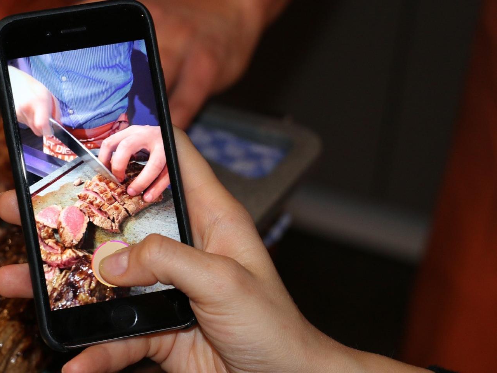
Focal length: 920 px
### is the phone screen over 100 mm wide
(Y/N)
N.

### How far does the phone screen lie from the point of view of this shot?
400 mm.

